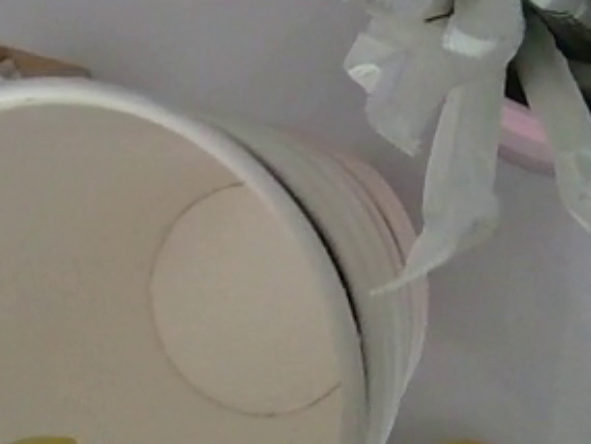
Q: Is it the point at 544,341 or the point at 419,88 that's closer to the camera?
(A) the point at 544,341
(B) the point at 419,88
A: B
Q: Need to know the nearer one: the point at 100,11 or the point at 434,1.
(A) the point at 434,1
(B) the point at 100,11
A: A
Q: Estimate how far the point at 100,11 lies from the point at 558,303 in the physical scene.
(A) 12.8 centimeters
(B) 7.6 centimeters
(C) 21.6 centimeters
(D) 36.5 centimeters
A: C
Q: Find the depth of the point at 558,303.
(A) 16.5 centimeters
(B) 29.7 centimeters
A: B
